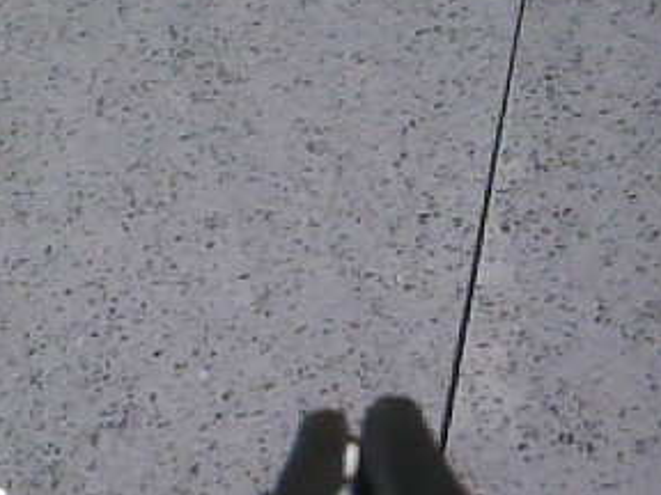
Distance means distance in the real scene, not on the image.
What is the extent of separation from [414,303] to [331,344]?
0.083 feet

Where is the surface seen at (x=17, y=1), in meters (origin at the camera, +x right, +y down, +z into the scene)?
(-0.115, -0.091, 0.414)

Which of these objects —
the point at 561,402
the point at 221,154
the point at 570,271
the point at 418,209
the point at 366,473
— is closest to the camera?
the point at 366,473

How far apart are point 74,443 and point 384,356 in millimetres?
84

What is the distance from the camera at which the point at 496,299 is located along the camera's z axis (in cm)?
30.5

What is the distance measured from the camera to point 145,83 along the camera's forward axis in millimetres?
377

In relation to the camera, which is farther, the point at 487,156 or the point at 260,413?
the point at 487,156

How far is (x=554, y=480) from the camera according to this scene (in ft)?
0.895

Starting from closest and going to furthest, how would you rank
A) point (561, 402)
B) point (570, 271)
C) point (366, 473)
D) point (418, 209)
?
point (366, 473) → point (561, 402) → point (570, 271) → point (418, 209)

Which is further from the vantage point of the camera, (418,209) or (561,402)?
(418,209)

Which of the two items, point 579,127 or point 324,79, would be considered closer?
point 579,127

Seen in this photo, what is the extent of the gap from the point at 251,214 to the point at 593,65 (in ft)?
0.383

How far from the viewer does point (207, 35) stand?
1.267 feet

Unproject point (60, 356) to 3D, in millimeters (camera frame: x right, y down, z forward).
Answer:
(-75, 30, 317)

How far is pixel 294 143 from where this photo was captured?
0.350 metres

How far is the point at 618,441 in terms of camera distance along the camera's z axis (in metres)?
0.276

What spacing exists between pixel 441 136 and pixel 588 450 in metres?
0.110

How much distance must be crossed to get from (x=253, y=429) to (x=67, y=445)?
0.162ft

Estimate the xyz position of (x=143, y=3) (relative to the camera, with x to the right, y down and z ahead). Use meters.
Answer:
(-0.067, -0.088, 0.403)

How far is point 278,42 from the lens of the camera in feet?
1.243

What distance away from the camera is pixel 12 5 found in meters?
0.414

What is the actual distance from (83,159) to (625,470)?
0.628 feet

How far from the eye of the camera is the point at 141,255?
1.094ft
